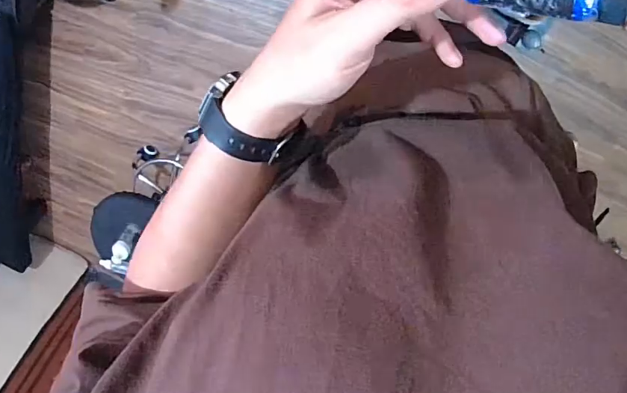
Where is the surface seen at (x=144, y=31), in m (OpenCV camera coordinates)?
(-0.570, -0.527, 1.373)

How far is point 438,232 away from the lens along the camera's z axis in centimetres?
23.0

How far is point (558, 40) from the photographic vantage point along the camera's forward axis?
46.98 inches

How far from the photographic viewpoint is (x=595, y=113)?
1.265m

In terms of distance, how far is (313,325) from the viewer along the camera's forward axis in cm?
18.5

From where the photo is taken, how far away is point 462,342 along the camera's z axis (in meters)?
0.176

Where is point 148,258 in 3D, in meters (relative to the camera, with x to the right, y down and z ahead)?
(-0.123, 0.045, 0.325)

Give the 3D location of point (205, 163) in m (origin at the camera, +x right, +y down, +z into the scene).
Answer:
(-0.071, -0.021, 0.295)

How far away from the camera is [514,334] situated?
173 millimetres

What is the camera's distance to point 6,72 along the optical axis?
1374mm

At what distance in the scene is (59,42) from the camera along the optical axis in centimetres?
141.8

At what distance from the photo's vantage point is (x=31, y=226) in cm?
180.0
